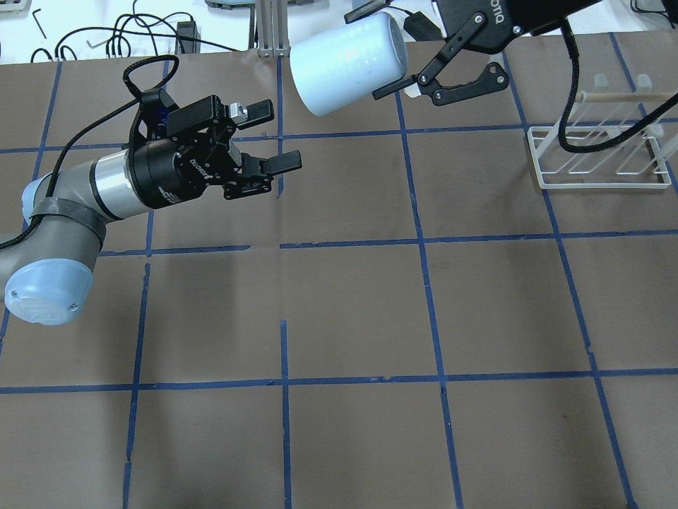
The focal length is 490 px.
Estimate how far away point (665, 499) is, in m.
0.694
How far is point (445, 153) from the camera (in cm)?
94.5
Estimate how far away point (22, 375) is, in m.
0.811
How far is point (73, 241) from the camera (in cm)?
52.0
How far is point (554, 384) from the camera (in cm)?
76.5
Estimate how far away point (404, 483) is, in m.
0.716
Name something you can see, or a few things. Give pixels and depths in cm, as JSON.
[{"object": "aluminium frame post", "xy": [272, 15], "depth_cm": 97.2}, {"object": "coiled black cables", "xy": [179, 27], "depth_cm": 121.1}]
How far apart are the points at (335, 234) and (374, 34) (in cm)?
51.0
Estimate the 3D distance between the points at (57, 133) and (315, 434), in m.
0.783
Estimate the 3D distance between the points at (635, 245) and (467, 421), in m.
0.438
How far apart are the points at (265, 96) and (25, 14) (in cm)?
74.6
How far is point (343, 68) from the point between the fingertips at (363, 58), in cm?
3.2
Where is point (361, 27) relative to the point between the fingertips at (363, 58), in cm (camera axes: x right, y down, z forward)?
-0.7, -1.3, -3.1
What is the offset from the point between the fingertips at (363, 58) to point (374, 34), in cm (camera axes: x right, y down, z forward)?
0.2, -0.4, -3.7
